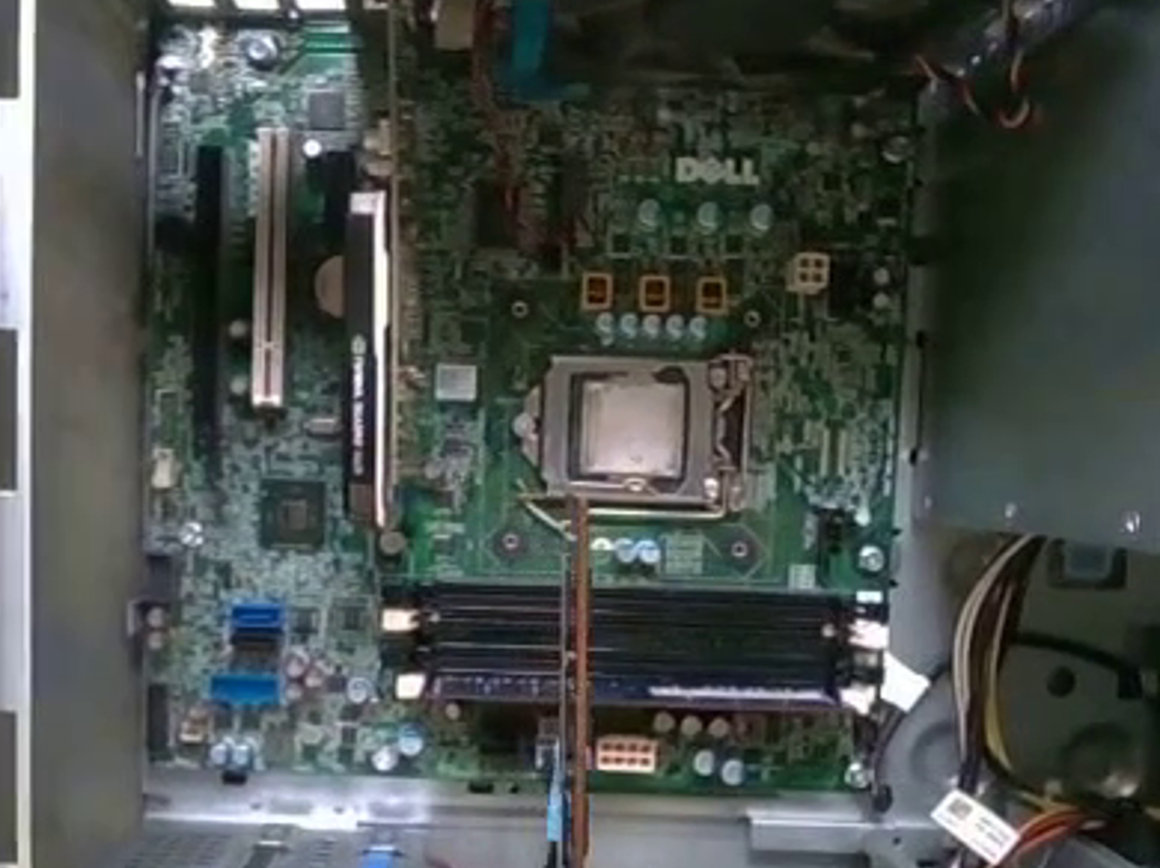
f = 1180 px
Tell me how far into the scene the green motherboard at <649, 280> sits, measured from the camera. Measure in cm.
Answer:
Roughly 37.2 cm
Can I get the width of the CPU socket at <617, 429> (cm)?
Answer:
Roughly 4.6 cm
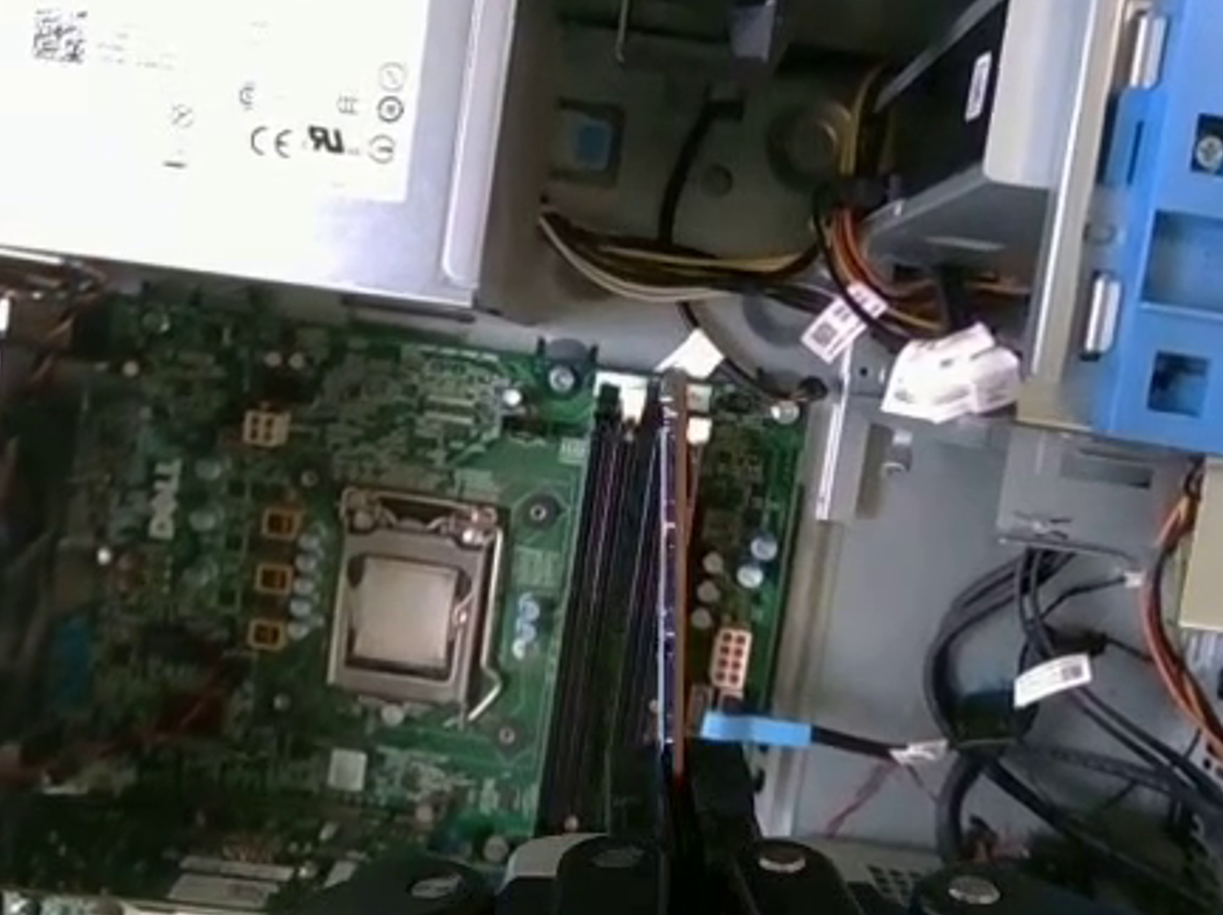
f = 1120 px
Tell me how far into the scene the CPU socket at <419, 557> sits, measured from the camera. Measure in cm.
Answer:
Roughly 35.8 cm
